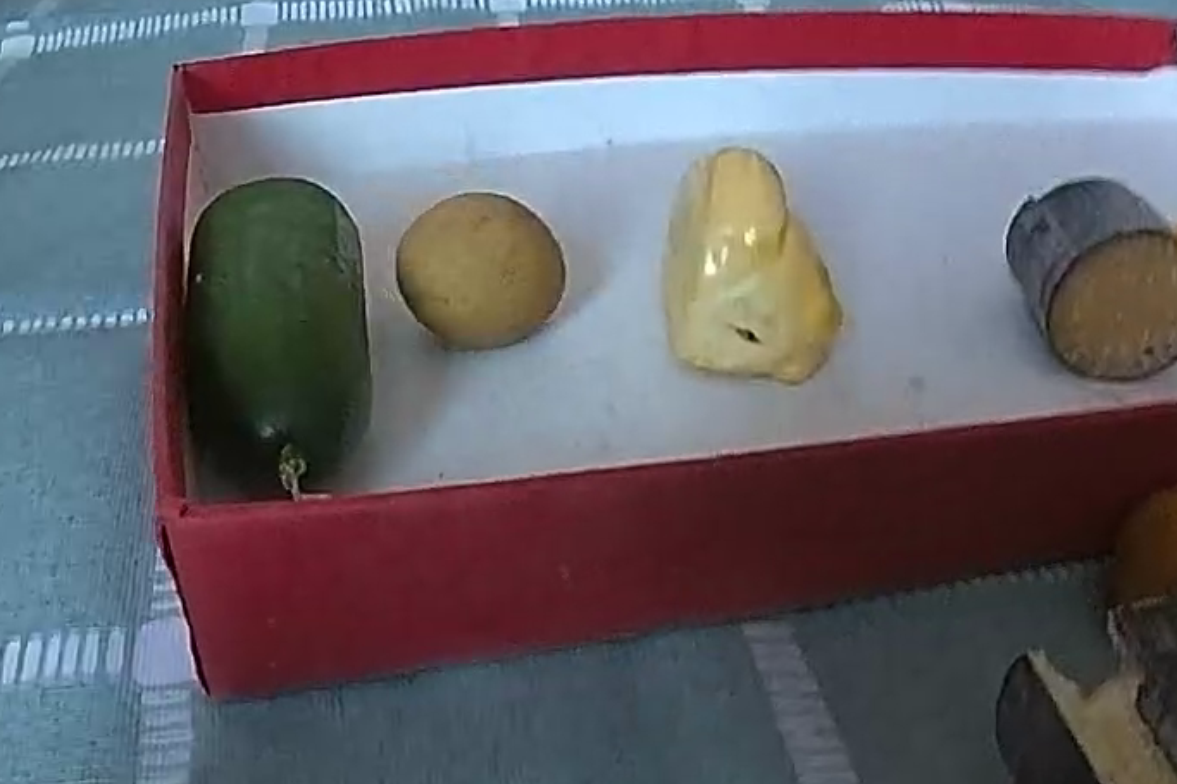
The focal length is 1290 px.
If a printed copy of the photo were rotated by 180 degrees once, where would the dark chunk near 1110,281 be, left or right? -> Left
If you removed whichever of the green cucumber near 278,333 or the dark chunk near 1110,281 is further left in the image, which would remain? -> The dark chunk
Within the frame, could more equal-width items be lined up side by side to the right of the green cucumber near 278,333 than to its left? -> Yes
